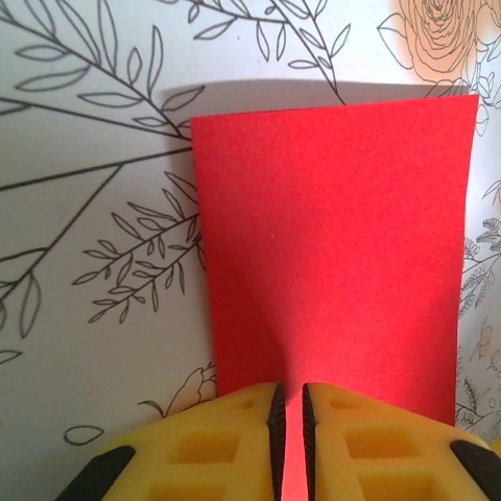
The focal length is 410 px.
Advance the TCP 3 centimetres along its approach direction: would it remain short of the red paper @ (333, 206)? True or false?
False.
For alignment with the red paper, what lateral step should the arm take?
Right: 0.9 centimetres.
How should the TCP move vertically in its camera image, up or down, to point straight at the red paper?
Up.
